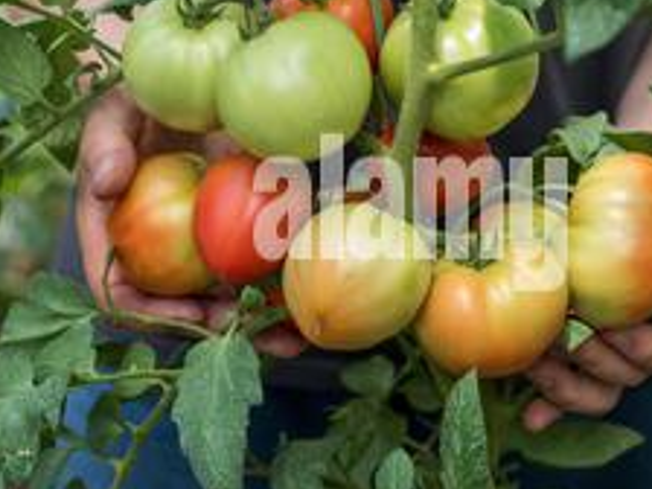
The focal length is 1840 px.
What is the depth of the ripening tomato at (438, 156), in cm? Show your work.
Edge pixels: (384, 144), (487, 144)
Actual size ≈ 4.5 cm
Apparent size = 487 - 384 = 103 px
Depth = focal length × actual size / apparent size = 1840 × 4.5 / 103 = 80.4 cm
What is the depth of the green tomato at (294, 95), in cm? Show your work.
Edge pixels: (217, 86), (373, 86)
Actual size ≈ 6.2 cm
Apparent size = 373 - 217 = 156 px
Depth = focal length × actual size / apparent size = 1840 × 6.2 / 156 = 73.1 cm
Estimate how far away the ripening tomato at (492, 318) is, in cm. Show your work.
Edge pixels: (421, 309), (567, 309)
Actual size ≈ 6.1 cm
Apparent size = 567 - 421 = 146 px
Depth = focal length × actual size / apparent size = 1840 × 6.1 / 146 = 76.9 cm
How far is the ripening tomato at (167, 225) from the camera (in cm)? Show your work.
Edge pixels: (163, 153), (163, 298)
Actual size ≈ 6.7 cm
Apparent size = 298 - 153 = 145 px
Depth = focal length × actual size / apparent size = 1840 × 6.7 / 145 = 85.0 cm
